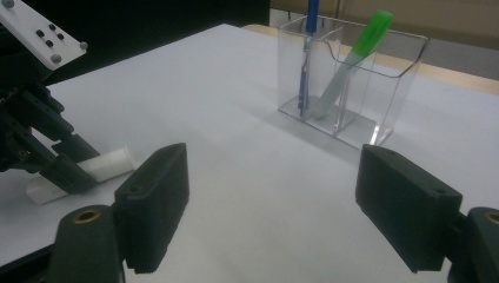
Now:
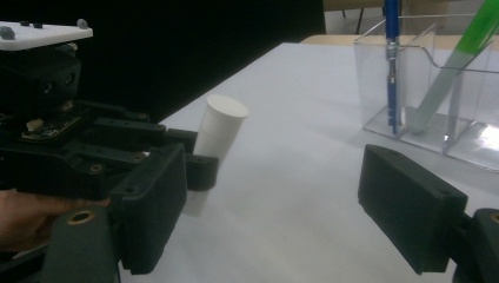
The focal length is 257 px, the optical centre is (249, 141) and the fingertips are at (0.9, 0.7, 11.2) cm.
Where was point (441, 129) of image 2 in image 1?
[335, 116]
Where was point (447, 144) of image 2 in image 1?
[337, 129]
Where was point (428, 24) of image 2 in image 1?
[338, 26]
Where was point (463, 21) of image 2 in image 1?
[360, 30]
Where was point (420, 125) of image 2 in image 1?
[321, 112]
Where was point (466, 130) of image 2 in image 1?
[353, 120]
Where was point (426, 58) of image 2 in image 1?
[330, 53]
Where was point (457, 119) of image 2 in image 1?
[345, 109]
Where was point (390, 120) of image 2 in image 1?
[299, 104]
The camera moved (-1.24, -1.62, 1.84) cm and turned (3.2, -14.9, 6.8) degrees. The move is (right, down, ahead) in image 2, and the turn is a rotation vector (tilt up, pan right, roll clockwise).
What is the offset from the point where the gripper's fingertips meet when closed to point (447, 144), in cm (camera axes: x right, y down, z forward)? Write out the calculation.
Same point in image 1: (337, 129)
Lens distortion: small
With the camera's turn undone = (337, 129) rotated by (-3.2, 14.9, -6.8) degrees = (419, 127)
Shift in x = 419 - 447 = -28 px
Pixels from centre = 419 - 249 = 170 px
Depth = (focal length * move right - pixels from centre * move ahead) / shift = (257 * (-1.24) - 170 * 1.84) / (-28) = (-318.68 - 312.8) / (-28) = -631.48 / (-28) = 22.6 cm
Right of the camera ≈ 17.7 cm
Down from the camera ≈ 0.2 cm
From the fingertips = (right, down, depth) - fingertips = (17.7, 0.2, 22.6) - (0.9, 0.7, 11.2) = (16.8, -0.5, 11.4) cm
Would closing now pinch that exact spot? no
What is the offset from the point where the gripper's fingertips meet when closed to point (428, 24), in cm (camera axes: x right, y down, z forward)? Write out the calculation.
Same point in image 1: (338, 26)
Lens distortion: small, but the parallax is too slight for a reliable depth
Depth ≈ 22.9 cm
Right of the camera ≈ 16.2 cm
Down from the camera ≈ -10.6 cm
From the fingertips = (right, down, depth) - fingertips = (16.2, -10.6, 22.9) - (0.9, 0.7, 11.2) = (15.3, -11.3, 11.7) cm
Would closing now pinch that exact spot? no
